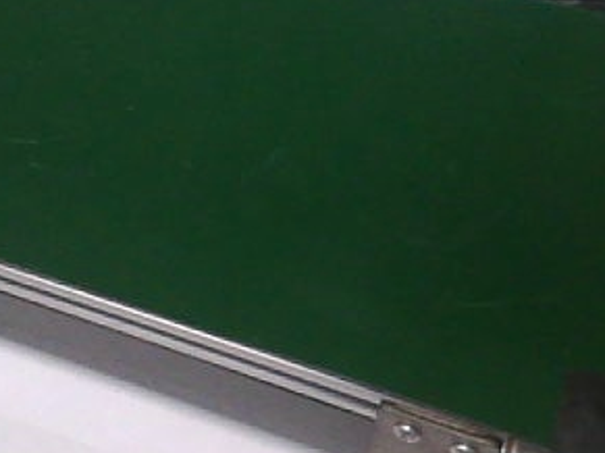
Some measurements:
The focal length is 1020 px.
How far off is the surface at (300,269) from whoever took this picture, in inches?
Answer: 11.8 inches.
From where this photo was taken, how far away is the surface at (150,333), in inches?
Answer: 11.8 inches.
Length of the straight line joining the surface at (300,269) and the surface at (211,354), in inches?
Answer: 1.4 inches.
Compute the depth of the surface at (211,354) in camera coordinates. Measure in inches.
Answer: 11.6 inches.
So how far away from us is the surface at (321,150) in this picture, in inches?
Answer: 12.6 inches.
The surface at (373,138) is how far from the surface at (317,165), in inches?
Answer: 0.8 inches.
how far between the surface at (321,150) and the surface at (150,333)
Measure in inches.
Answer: 3.0 inches.
